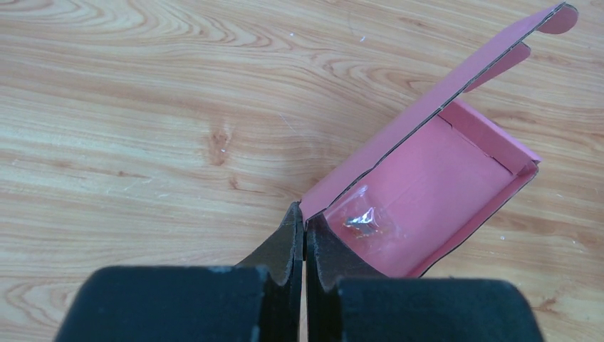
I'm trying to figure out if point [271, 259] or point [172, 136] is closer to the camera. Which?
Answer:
point [271, 259]
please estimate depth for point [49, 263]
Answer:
18.8 cm
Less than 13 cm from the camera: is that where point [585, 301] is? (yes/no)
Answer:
no
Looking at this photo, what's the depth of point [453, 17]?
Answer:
30.2 cm
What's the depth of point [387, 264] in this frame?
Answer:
20.8 cm
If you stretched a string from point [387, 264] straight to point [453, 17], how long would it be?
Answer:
25.3 cm
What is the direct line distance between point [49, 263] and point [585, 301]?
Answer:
39.1 cm
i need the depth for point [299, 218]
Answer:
12.1 cm
